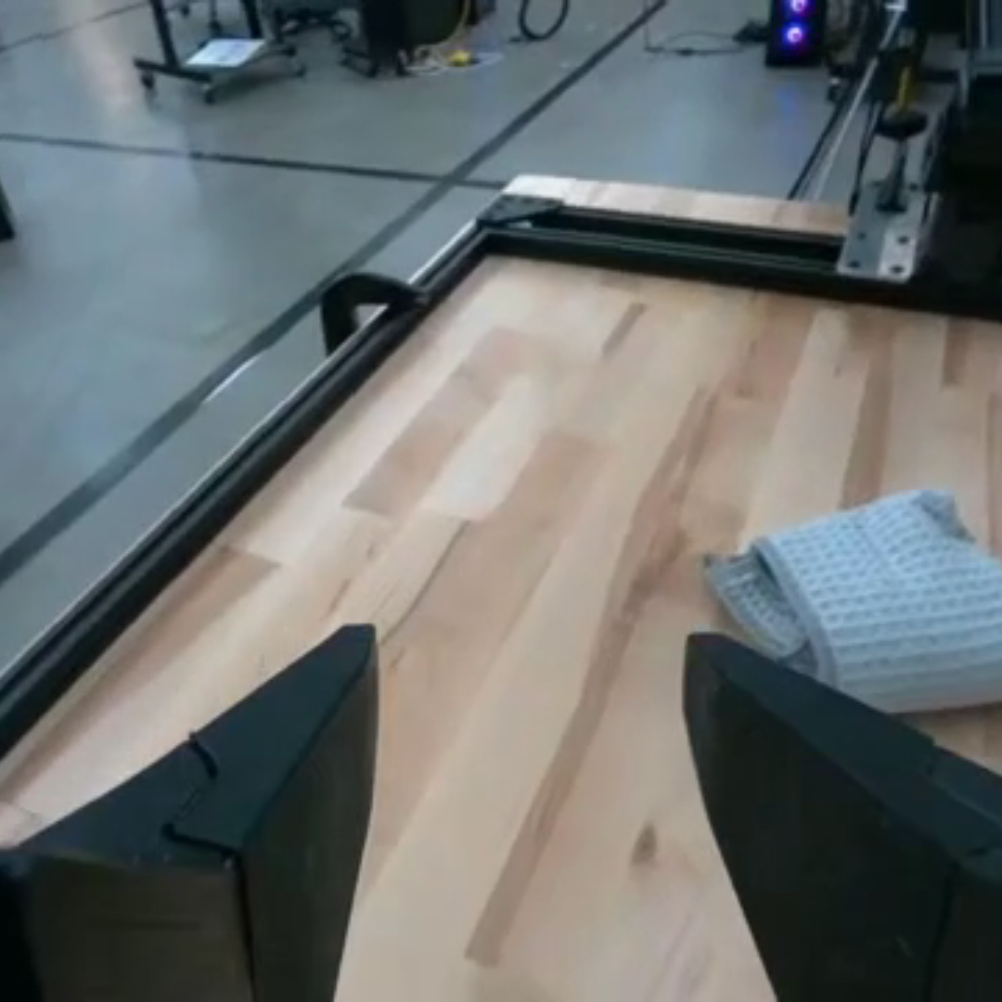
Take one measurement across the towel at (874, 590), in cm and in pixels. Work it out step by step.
True size ~ 9.5 cm
Edge pixels: (850, 510), (912, 710)
Apparent size = sqrt((912 - 850)**2 + (710 - 510)**2) = 209 px
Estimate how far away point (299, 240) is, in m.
2.771
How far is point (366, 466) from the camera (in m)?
0.557
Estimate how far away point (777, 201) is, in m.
0.805
